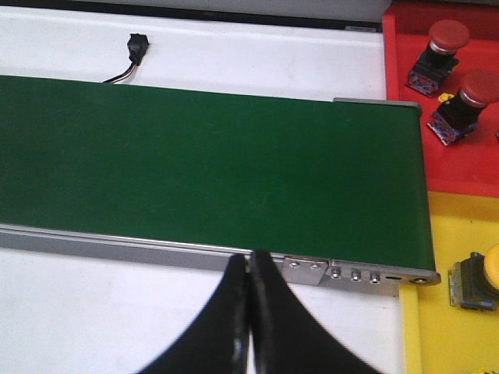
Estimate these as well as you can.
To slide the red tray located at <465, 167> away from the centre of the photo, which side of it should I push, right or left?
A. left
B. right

A

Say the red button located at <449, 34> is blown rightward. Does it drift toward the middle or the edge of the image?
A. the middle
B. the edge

B

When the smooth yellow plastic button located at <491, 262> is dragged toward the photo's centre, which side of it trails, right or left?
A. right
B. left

A

